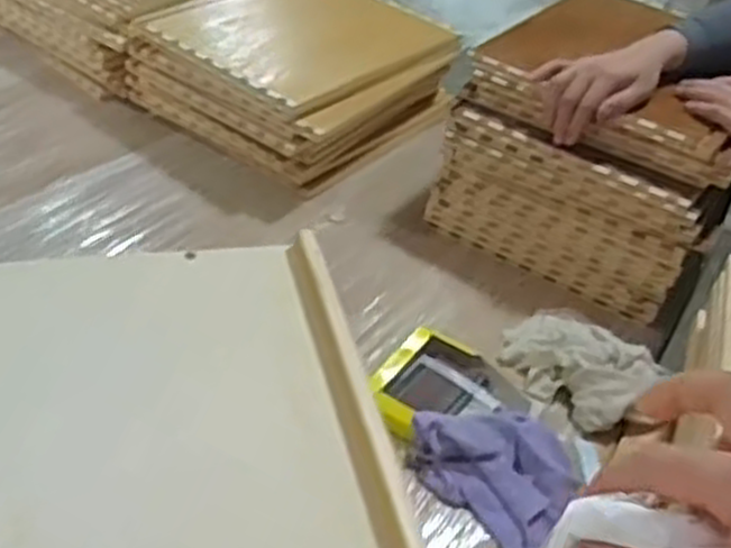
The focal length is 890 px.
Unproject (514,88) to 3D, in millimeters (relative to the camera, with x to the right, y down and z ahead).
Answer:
(159, -198, 957)

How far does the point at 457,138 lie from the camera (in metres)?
0.978

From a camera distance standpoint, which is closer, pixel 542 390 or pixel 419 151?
pixel 542 390

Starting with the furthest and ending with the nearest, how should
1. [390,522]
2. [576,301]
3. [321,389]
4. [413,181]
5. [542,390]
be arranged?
[413,181] → [576,301] → [542,390] → [321,389] → [390,522]

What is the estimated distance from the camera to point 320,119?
3.277ft

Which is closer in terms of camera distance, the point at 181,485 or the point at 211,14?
the point at 181,485

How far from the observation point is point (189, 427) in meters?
0.443

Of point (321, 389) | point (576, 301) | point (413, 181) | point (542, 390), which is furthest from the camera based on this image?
point (413, 181)

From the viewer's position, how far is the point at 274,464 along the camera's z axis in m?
0.432

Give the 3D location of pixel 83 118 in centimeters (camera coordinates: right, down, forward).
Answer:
(-36.4, -20.1, 112.6)

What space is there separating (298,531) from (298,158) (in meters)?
0.666

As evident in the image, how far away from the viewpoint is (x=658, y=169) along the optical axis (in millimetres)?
925

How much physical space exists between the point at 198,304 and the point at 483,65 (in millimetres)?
569

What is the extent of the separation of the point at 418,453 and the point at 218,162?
0.484m

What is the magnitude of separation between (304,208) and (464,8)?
0.878 metres

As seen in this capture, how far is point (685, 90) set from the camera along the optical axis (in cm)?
94.6

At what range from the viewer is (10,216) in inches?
37.87

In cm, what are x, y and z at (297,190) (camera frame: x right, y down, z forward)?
(-8.3, -10.1, 106.8)

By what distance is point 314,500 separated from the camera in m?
0.417

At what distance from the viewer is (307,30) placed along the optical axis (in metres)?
1.244

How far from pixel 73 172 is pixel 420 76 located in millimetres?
456

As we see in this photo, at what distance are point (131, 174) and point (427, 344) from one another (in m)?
0.417

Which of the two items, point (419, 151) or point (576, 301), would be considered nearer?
point (576, 301)
